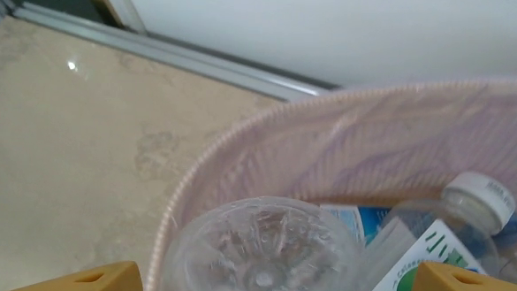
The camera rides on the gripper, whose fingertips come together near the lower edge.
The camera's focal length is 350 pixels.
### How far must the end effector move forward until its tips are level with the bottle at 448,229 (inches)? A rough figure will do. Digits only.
4

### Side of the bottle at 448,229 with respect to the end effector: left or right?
right

